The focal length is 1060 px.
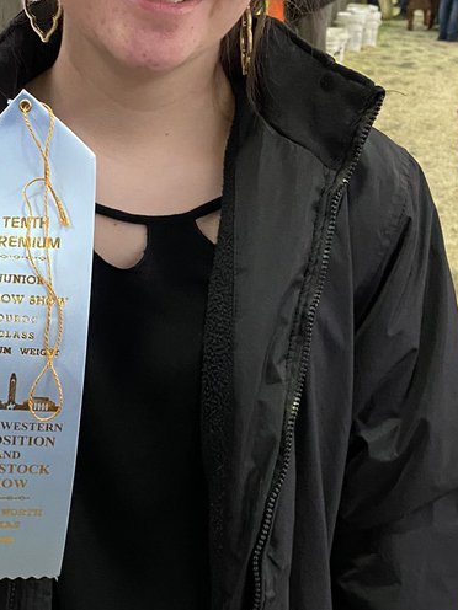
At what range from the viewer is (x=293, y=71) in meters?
1.07

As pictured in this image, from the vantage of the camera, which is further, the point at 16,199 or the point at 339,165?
the point at 339,165

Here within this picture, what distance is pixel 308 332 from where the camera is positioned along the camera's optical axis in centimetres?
97

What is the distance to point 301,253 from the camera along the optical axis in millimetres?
971

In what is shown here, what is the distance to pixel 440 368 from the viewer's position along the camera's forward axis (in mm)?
1061

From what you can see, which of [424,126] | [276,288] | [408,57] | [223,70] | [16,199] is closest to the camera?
[16,199]

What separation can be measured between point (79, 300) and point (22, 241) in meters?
0.06

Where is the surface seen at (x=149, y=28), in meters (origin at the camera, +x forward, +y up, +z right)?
(0.92, 0.24, -0.07)

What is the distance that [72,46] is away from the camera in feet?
3.38

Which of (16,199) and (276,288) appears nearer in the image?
(16,199)

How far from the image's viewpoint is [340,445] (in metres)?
1.03

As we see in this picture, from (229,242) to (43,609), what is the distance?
0.38 metres

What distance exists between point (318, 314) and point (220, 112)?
0.84 feet

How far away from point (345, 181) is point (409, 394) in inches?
8.8

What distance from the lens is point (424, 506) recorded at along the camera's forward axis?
107 cm

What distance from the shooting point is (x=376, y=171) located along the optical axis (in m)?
1.04

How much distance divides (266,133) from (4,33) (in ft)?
0.94

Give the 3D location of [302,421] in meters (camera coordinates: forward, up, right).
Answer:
(0.99, -0.11, 0.07)

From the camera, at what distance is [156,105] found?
1.04 m

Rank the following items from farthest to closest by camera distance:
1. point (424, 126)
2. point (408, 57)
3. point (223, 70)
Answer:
point (408, 57) > point (424, 126) > point (223, 70)

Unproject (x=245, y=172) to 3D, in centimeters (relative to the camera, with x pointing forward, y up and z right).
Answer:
(100, 13, 2)

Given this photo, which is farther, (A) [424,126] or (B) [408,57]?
(B) [408,57]

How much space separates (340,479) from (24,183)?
452mm
